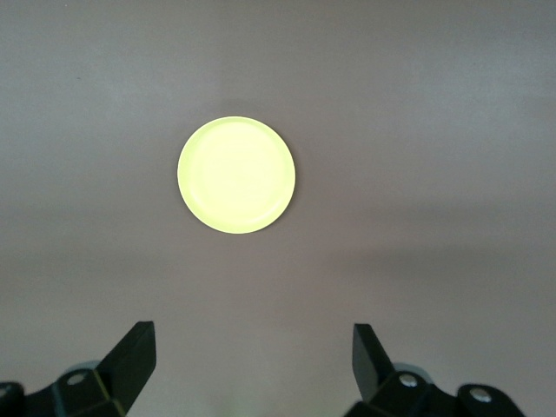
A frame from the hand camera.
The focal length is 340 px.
In the wrist camera image, what side-to-side and up-down translation aligns the tool tip with the yellow plate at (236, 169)?

left by 55 millimetres, up by 80 millimetres

Determine if the end effector, advanced 940 millimetres along its pointing direction, would still be short of the yellow plate. (Y/N)

N

